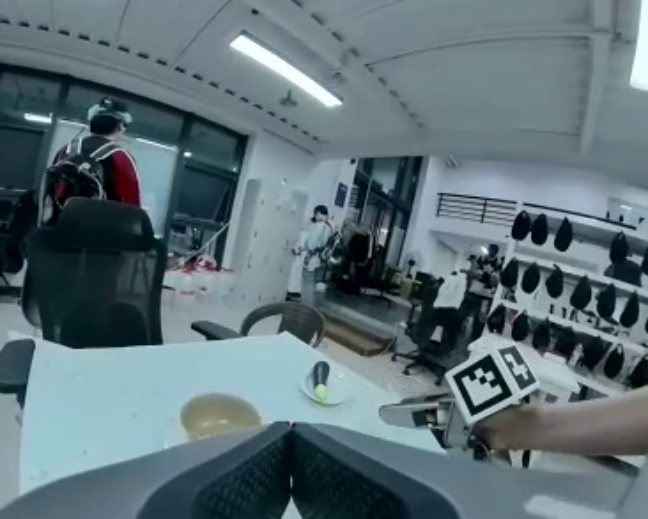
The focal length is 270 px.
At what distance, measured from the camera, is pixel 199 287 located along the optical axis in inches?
125.72

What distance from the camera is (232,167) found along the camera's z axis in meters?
3.893

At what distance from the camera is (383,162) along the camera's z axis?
5.959m

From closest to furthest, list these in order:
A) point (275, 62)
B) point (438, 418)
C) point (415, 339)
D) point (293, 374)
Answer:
point (438, 418) < point (293, 374) < point (275, 62) < point (415, 339)

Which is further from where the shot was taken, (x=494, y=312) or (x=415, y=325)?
(x=415, y=325)

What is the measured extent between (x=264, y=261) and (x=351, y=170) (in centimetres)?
282.5

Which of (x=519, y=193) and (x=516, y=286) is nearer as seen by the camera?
(x=516, y=286)

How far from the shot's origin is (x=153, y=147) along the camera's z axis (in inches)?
117.54

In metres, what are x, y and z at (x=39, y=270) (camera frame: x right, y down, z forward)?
(-0.869, 0.003, 0.562)

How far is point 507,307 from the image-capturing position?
6.873 ft

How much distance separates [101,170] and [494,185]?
6.909 metres

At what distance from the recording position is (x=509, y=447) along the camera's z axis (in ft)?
0.730

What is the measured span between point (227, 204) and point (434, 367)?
3.584 meters

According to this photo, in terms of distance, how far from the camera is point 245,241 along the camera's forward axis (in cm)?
354.8

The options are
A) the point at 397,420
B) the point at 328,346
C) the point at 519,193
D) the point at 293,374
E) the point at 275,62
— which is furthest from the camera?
the point at 519,193

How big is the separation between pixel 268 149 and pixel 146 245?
11.309 ft

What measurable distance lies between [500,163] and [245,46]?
603.0 cm

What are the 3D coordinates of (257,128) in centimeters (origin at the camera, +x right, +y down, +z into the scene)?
(-92.1, -193.1, 368.0)

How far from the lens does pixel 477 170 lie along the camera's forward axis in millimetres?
5936

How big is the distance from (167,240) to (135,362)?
3.388 meters

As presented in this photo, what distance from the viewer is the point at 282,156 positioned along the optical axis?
4117 millimetres

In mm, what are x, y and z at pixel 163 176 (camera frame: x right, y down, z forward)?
(-2093, -1168, 3157)

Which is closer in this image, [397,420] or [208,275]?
[397,420]
